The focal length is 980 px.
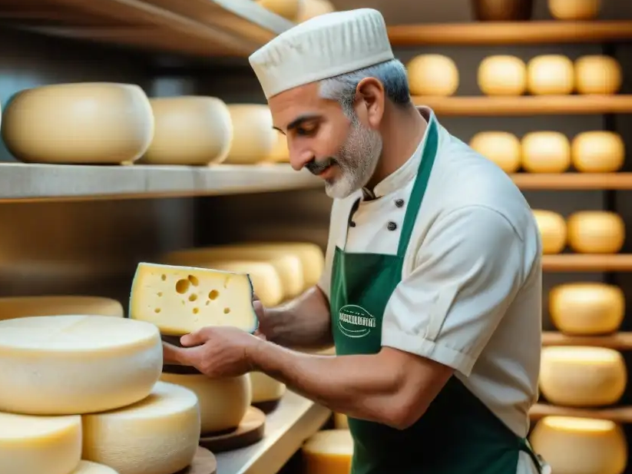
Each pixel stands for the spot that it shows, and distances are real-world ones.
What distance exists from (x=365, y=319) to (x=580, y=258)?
7.90 feet

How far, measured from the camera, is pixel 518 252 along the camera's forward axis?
170 centimetres

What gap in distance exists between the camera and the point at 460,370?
1634mm

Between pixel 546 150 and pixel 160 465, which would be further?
pixel 546 150

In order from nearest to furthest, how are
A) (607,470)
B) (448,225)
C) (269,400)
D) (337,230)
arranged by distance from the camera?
1. (448,225)
2. (337,230)
3. (269,400)
4. (607,470)

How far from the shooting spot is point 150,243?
3.21 metres

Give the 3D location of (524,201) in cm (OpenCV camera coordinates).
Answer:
(38, -6, 178)

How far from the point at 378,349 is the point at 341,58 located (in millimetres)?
555

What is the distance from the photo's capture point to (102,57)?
2819 millimetres

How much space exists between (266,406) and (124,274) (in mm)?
654

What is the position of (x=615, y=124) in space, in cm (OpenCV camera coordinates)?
(135, -51, 440)

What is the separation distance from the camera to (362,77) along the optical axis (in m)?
1.83

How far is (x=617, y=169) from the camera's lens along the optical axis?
4.12 meters

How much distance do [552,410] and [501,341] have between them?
2331mm

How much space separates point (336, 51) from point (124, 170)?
0.45m

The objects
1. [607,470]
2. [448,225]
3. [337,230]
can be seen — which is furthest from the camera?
[607,470]

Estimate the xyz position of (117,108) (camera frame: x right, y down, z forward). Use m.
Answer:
(-0.36, -0.23, 1.80)

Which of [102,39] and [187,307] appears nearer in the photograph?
[187,307]

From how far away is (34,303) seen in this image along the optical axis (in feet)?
6.58

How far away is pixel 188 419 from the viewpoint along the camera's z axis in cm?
171

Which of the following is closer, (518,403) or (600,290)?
(518,403)

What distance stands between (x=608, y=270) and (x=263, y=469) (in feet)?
8.30

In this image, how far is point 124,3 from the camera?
2.03m
